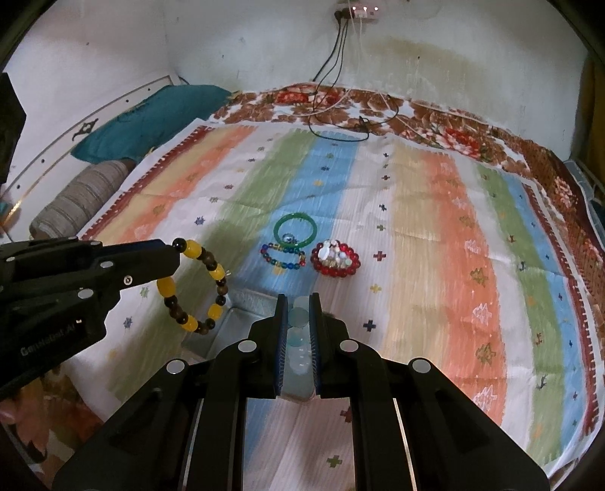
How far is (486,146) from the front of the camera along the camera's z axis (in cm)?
58.0

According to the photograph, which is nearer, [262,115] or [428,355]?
[428,355]

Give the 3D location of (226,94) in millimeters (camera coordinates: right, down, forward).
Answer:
(-343, -688, 849)

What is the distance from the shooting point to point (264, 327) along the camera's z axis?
3.66 inches

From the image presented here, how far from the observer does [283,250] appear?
36.6 centimetres

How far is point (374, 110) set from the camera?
0.73 metres

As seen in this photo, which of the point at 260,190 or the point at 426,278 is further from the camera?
the point at 260,190

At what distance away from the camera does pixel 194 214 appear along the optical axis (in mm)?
426

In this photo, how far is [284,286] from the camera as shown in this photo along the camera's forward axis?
0.32m

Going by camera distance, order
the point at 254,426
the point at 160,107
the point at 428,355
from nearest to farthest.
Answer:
1. the point at 254,426
2. the point at 428,355
3. the point at 160,107

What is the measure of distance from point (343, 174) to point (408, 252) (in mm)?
241

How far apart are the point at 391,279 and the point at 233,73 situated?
3.689 feet

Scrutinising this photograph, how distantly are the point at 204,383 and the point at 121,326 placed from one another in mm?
324

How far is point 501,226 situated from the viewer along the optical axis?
0.39 meters

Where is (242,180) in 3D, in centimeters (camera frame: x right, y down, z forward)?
(-13.5, -14.9, 49.7)

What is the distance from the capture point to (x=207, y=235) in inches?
15.32

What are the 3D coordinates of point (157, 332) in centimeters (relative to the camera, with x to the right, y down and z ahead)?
(-20.1, 11.9, 26.2)

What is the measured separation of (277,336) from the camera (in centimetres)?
8.7

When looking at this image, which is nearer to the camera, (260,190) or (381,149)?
(260,190)

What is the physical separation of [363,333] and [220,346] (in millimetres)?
180

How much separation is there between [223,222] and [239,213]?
3.6cm

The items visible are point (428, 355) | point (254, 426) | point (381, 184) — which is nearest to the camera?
point (254, 426)

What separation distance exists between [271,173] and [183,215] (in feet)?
0.71
